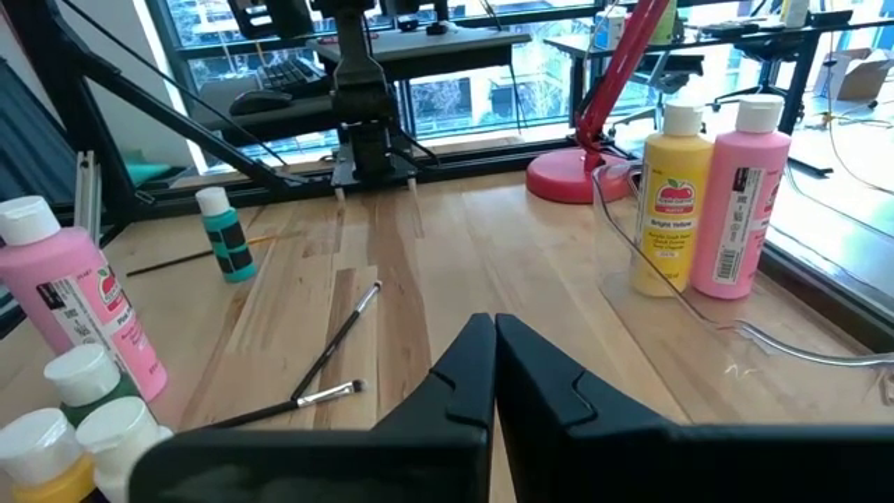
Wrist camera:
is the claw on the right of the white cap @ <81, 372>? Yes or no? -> yes
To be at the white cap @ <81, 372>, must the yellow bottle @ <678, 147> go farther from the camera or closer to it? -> closer
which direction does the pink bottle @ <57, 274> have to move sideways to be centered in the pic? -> right
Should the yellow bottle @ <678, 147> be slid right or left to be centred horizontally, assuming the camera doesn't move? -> left
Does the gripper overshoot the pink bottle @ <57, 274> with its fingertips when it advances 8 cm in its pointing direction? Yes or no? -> no
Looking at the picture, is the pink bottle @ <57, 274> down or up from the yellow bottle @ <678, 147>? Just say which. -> down
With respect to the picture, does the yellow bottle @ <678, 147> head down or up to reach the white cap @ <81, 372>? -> down
